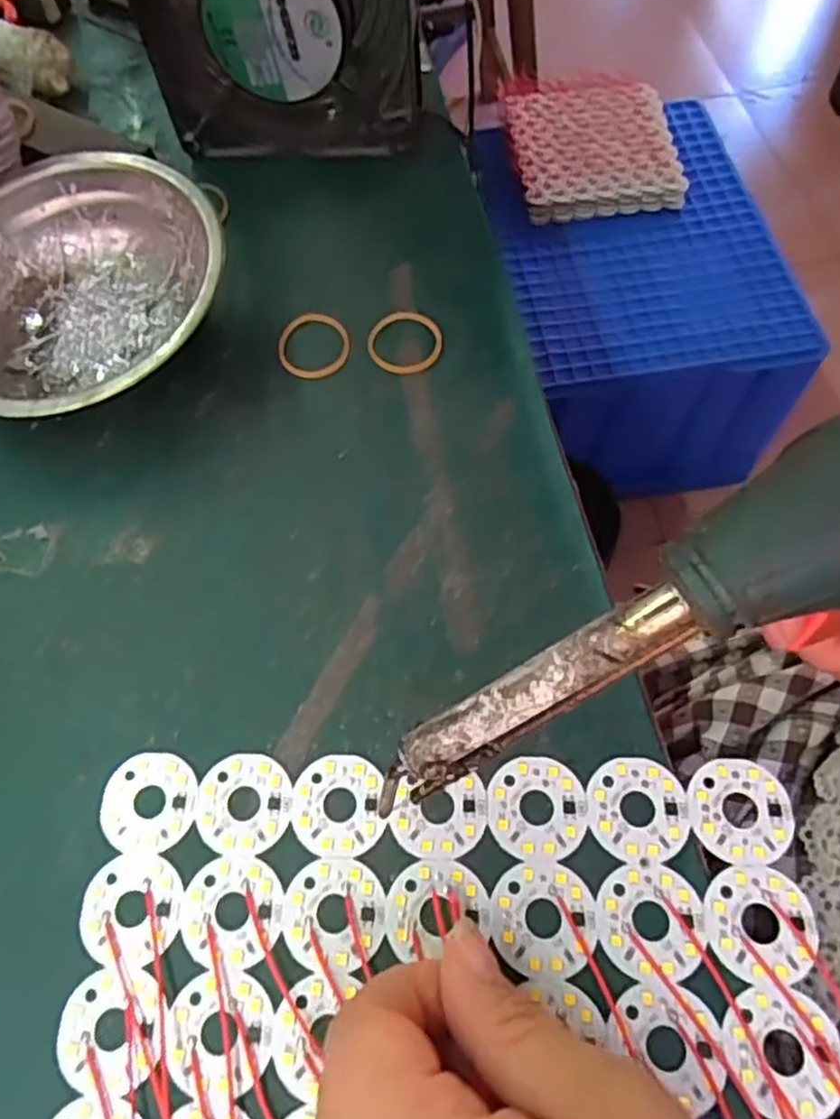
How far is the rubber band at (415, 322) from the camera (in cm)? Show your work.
Edge pixels: (366, 345), (444, 344)
Actual size: about 3.4 cm
Size in pixels = sqrt((444 - 366)^2 + (345 - 344)^2) = 78 px
Focal length: about 720 px
Depth = focal length * actual size / size in pixels = 720 * 3.4 / 78 = 31.4 cm
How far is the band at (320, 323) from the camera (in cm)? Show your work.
Edge pixels: (277, 347), (351, 347)
Actual size: about 3.2 cm
Size in pixels = 351 - 277 = 74 px
Depth = focal length * actual size / size in pixels = 720 * 3.2 / 74 = 31.1 cm
